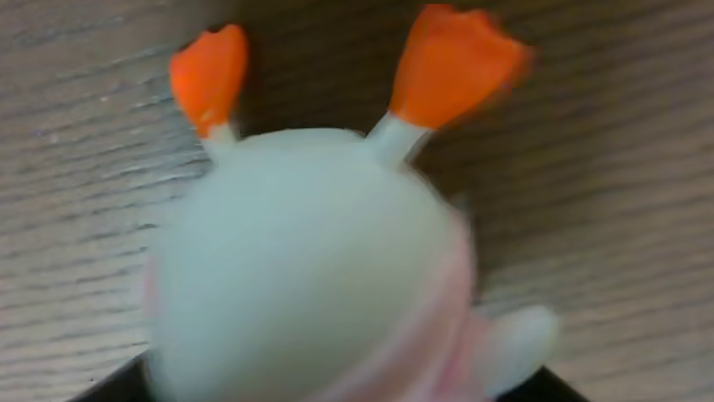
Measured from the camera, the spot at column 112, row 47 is 3 inches away.
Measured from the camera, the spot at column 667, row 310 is 4 inches away.
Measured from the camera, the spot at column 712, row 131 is 3 inches away.
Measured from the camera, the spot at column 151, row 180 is 4 inches away.
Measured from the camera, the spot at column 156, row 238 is 4 inches away.
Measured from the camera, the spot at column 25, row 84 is 3 inches away.
